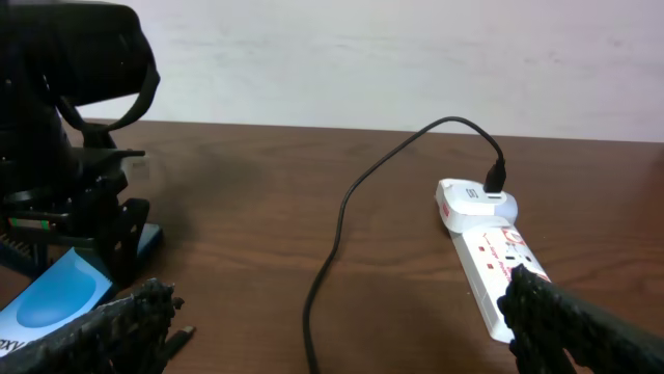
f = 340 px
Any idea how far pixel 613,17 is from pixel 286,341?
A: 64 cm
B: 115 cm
A
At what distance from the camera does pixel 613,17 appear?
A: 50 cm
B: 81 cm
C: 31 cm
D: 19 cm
A
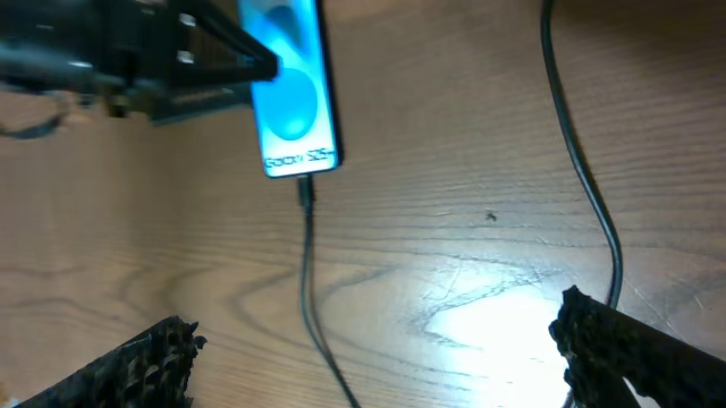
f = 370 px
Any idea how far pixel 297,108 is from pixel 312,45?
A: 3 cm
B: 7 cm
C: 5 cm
C
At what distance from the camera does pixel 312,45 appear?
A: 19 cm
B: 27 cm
B
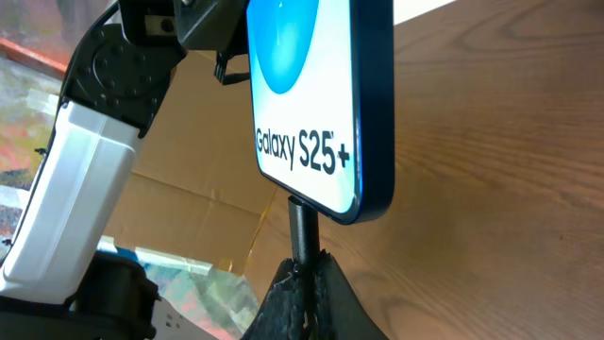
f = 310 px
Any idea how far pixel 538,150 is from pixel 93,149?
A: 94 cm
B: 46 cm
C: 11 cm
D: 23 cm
B
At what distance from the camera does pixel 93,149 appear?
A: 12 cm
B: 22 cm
B
